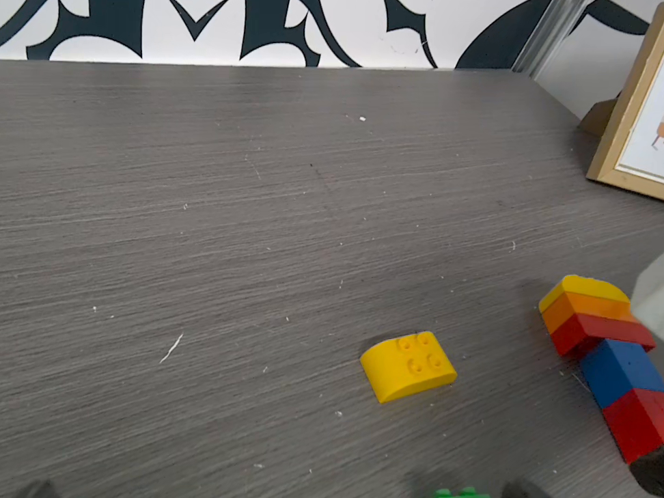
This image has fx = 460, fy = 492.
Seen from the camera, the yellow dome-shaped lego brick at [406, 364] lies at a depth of 12.0 inches.
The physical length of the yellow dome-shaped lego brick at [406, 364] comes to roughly 2.3 inches.
